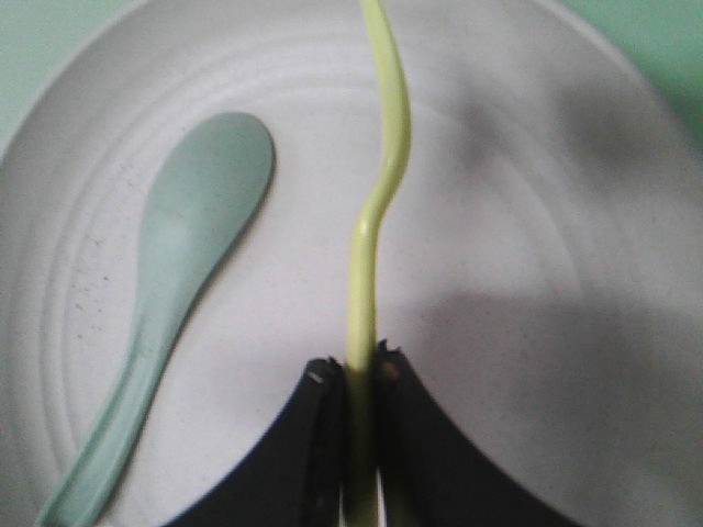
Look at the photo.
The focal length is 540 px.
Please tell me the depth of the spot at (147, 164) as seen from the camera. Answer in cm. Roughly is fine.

18

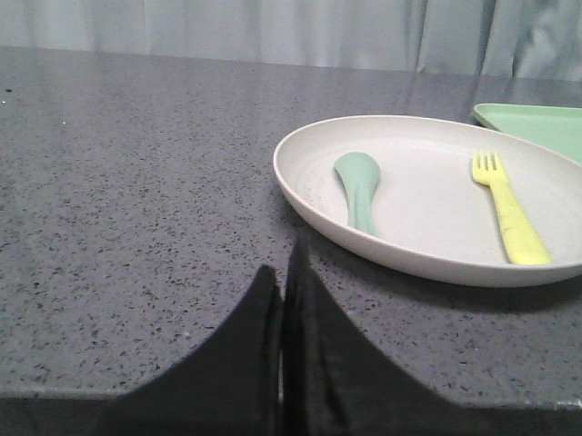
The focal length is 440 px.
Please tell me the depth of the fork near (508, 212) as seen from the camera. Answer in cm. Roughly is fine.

30

